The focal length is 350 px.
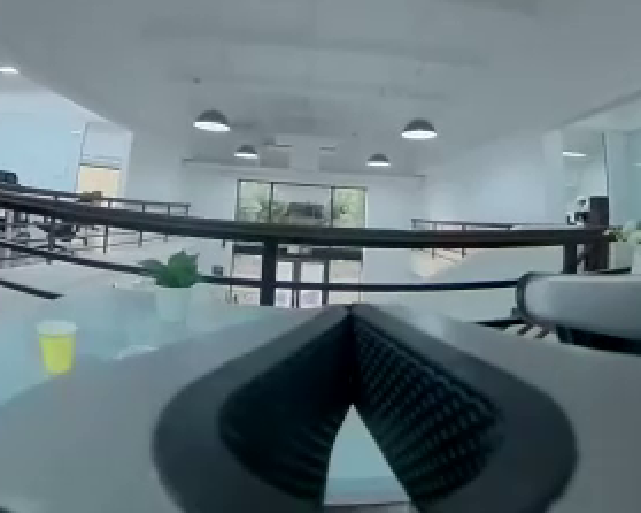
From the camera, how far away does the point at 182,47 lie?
4566mm

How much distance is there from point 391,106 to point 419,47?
5.678 ft

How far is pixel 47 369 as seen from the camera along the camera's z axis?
566 mm

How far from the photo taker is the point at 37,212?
132.9cm

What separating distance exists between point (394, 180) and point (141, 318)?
597.8 cm

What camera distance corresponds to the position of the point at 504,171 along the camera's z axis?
4655mm

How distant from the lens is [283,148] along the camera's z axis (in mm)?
6457

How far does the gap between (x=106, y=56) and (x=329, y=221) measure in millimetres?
4724

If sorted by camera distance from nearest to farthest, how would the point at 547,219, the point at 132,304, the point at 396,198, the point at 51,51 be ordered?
the point at 132,304 → the point at 51,51 → the point at 547,219 → the point at 396,198

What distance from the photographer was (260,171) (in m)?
6.580

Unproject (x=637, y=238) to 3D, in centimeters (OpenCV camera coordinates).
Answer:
(121.0, 1.8, 107.3)

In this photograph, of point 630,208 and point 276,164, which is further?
point 276,164

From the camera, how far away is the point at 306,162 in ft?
20.810

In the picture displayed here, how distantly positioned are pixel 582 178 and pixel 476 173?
170.9 centimetres

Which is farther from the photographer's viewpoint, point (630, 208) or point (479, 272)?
point (630, 208)

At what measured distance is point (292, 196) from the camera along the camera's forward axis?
6.702 metres

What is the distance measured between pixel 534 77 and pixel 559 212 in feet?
6.077

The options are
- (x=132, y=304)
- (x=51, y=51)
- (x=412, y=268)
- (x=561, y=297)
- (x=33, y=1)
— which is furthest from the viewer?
(x=412, y=268)

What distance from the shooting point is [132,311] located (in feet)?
3.279

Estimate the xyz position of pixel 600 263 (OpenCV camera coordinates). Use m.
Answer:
(2.795, 0.251, 3.006)

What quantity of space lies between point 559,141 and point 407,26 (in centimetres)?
264.0

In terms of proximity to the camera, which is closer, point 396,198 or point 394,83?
point 394,83

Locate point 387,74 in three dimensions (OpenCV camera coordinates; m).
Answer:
(1.100, -2.922, 5.044)
